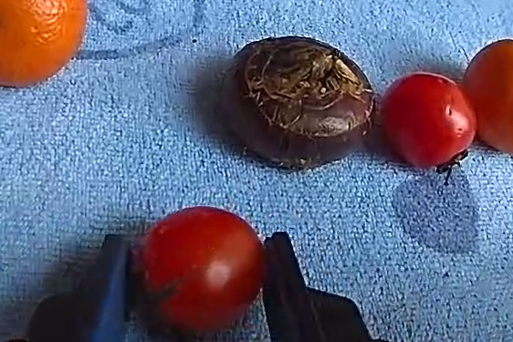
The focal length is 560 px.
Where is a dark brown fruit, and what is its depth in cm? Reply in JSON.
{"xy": [295, 99], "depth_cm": 14.2}
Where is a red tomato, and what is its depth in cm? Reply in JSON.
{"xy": [199, 255], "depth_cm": 11.0}
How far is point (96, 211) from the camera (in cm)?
13.5
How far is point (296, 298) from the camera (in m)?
0.096
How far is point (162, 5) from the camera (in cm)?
18.7
